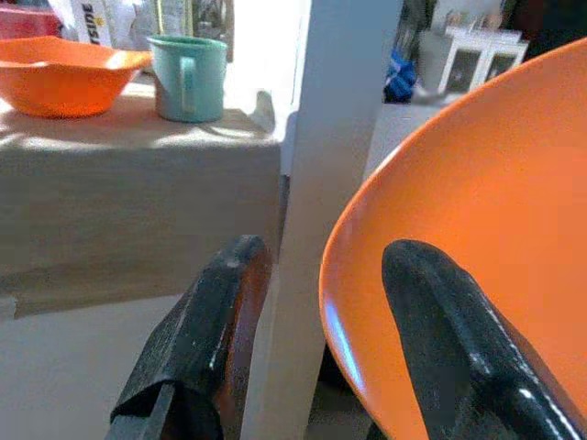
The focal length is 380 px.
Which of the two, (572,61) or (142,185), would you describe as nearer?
(572,61)

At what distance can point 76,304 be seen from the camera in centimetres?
39.1

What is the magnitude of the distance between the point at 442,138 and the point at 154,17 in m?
0.546

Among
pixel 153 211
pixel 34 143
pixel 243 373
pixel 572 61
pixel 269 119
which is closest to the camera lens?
pixel 243 373

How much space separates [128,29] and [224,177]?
35.4 centimetres

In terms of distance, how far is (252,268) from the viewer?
85 millimetres

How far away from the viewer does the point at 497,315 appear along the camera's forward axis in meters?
0.066

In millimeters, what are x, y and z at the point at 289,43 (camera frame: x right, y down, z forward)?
(-6, -167, 355)

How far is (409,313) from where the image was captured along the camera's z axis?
0.088 m

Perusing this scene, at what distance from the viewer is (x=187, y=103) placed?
0.398 metres

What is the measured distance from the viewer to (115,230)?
0.357 metres

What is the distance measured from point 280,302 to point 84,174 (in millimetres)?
292

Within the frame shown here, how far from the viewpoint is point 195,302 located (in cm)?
6.9

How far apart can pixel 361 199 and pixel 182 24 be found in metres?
0.529

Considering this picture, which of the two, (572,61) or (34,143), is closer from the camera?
(572,61)

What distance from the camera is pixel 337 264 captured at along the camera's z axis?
0.212 meters

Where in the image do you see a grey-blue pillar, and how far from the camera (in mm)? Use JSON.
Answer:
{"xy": [322, 137], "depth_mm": 385}

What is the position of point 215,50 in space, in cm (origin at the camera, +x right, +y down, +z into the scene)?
(-8.0, -16.9, 37.5)
